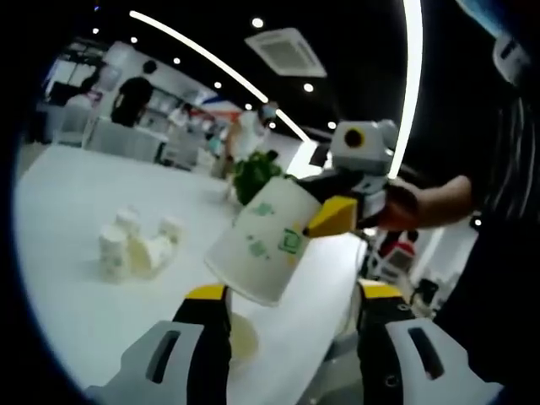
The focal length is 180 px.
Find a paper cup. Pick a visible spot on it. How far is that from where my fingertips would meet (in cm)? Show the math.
Where the fingertips would meet: pixel (285, 276), depth ~ 12.4 cm
Paper cup: pixel (256, 256), depth ~ 11.5 cm
Forward = object depth - fingertip depth = 11.5 - 12.4 = -0.9 cm
Right of the fingertips ~ -1.9 cm
Down from the fingertips ~ -1.8 cm
Straight-line distance = sqrt(forward**2 + right**2 + down**2) = sqrt((-0.9)**2 + (-1.9)**2 + (-1.8)**2) = 2.8 cm
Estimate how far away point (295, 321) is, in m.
0.329
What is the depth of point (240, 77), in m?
2.982
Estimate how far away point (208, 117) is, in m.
4.346
